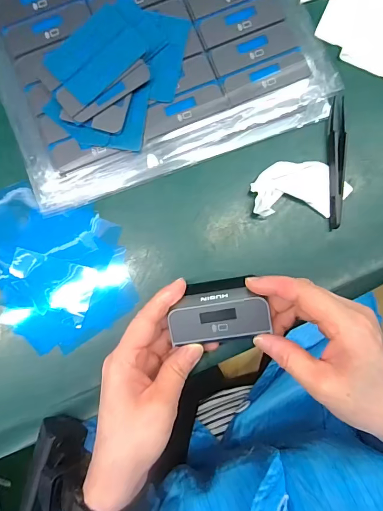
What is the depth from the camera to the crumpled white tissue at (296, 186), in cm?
30.6
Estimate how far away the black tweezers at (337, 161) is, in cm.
31.2
